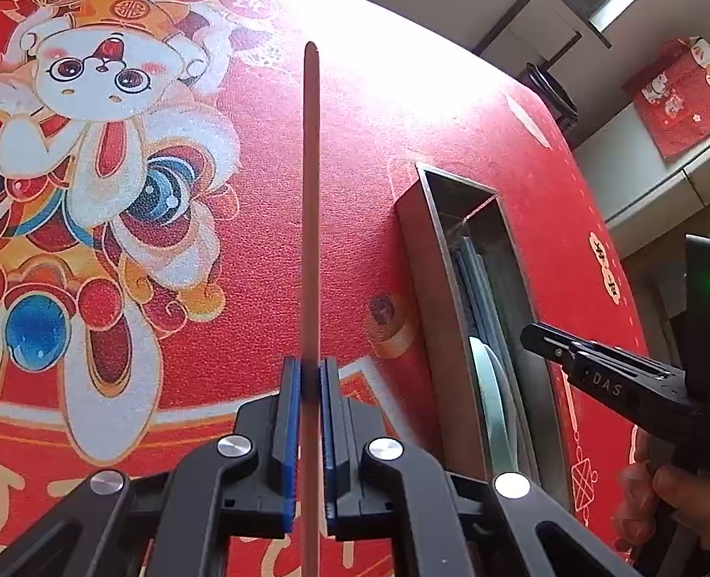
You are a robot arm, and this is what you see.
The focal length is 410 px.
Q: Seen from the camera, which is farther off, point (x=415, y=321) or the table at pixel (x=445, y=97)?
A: the table at pixel (x=445, y=97)
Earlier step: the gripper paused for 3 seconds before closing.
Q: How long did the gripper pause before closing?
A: The gripper paused for 3 seconds.
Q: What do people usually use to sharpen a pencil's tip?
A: A pencil sharpener
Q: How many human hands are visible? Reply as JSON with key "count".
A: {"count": 1}
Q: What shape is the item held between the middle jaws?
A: Long, thin and straight
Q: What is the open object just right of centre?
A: It is a long metal box with some utensils inside.
